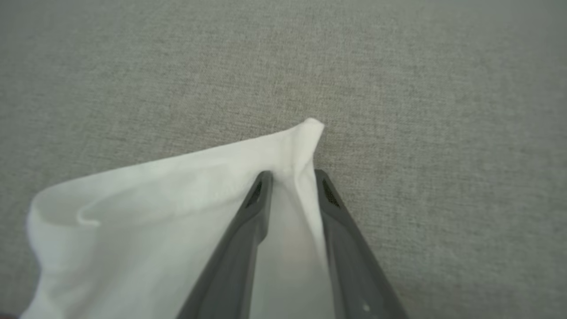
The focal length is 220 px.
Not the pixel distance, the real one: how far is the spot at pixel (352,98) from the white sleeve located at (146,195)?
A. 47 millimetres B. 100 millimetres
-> B
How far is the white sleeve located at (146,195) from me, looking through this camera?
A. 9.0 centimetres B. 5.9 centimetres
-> A
